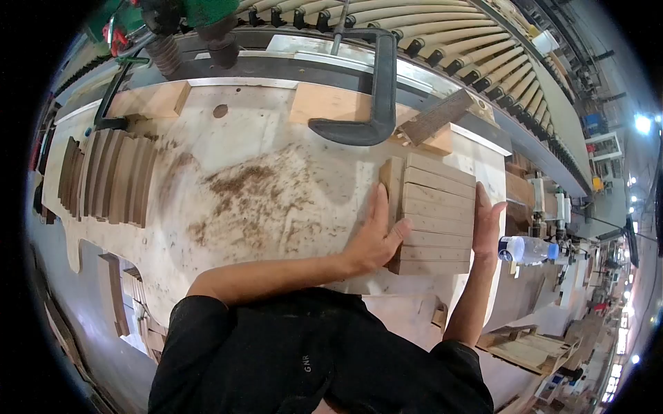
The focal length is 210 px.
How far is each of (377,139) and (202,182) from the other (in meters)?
0.344

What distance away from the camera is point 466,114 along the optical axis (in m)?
0.456

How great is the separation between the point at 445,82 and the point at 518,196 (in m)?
0.781

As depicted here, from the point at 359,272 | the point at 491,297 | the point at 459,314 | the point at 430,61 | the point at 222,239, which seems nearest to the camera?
the point at 359,272

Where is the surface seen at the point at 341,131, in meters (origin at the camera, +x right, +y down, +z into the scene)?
(-0.017, -0.144, 0.364)

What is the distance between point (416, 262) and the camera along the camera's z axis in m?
0.351

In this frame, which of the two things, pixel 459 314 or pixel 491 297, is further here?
pixel 491 297

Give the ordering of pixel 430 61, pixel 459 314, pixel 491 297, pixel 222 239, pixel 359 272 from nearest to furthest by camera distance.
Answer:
pixel 359 272, pixel 222 239, pixel 459 314, pixel 491 297, pixel 430 61

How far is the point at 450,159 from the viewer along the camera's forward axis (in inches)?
18.81

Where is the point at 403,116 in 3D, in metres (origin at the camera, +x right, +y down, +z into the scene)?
(0.112, -0.202, 0.409)

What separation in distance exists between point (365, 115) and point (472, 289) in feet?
1.402

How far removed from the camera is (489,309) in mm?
511

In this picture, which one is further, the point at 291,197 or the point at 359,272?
the point at 291,197

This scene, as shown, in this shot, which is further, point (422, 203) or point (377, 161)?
point (377, 161)

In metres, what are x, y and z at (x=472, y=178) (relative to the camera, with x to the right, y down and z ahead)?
(0.263, -0.072, 0.404)

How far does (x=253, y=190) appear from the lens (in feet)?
1.207

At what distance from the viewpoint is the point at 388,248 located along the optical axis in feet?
1.003

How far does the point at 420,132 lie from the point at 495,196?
1.077 ft

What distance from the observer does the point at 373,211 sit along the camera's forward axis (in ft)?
1.160

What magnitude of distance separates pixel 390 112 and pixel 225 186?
1.116 feet

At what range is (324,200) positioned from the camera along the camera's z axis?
39.7 centimetres

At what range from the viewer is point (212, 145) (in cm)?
34.6

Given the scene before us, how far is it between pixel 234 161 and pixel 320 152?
17.1cm
